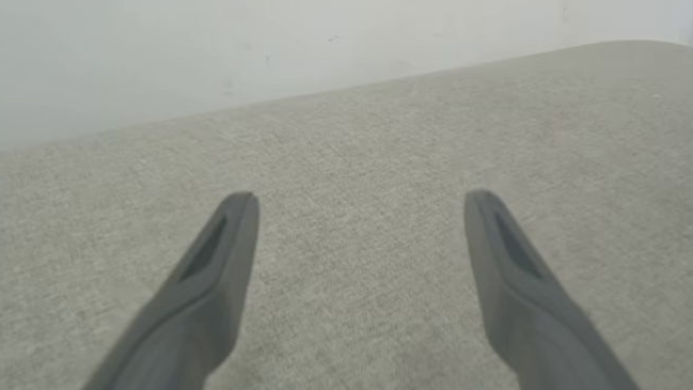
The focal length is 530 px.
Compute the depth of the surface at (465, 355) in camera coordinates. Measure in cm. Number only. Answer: 15.7
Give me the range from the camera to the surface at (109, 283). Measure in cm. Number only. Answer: 17.7
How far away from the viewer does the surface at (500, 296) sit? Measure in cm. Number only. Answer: 8.2
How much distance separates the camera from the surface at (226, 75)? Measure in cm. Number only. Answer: 46.9
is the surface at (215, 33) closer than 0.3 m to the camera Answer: no
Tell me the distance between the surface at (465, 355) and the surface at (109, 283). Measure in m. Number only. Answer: 0.116
